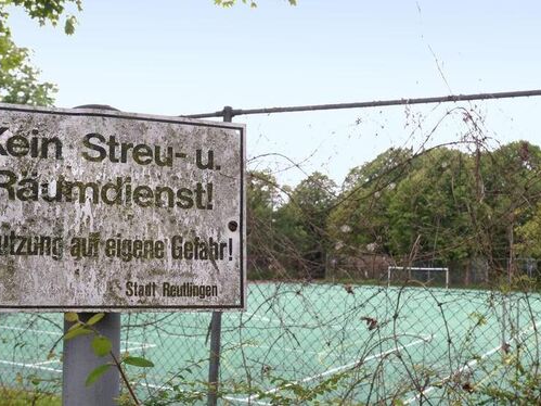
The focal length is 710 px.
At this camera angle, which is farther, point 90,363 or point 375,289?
point 375,289

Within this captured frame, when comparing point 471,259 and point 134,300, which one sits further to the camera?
point 471,259

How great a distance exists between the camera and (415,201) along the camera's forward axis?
4.07 m

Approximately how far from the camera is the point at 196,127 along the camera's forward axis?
2329mm

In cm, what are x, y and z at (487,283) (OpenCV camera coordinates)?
(118, 44, 383)

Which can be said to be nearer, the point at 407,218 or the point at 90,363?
the point at 90,363

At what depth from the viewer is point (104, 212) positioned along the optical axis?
7.09 ft

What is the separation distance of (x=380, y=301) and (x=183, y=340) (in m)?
14.6

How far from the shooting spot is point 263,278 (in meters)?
4.47

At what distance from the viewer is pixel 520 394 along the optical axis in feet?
12.2

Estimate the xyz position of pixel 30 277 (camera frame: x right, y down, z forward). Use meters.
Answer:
(-0.71, 0.22, 2.11)

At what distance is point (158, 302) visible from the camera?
2.20 m

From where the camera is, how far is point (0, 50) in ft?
35.3

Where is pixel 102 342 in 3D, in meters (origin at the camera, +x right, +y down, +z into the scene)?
(-0.45, 0.38, 1.92)

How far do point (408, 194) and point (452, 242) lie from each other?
1.22 feet

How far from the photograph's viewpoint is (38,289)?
2.11m

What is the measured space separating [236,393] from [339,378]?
1.86ft

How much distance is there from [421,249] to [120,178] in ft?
7.53

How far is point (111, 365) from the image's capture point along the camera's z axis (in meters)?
2.03

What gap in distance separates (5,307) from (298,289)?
244cm

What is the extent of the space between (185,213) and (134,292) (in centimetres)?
29
